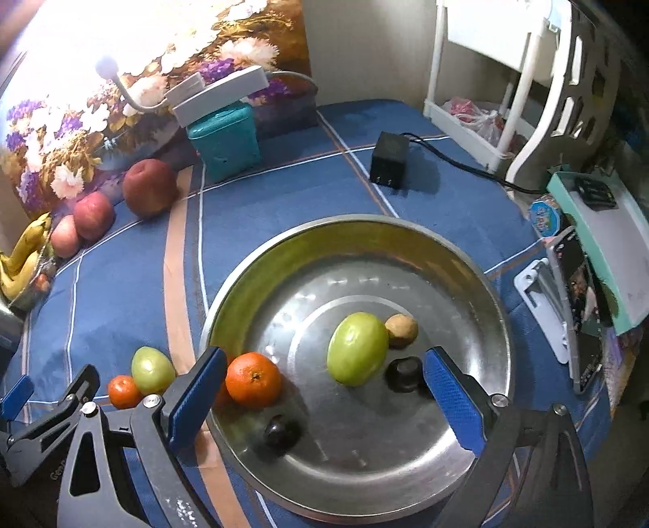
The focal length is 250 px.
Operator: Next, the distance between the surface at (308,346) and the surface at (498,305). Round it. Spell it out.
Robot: Fifteen centimetres.
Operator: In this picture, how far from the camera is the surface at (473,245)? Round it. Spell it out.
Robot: Twenty-two centimetres.
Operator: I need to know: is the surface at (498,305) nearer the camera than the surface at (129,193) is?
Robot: Yep.
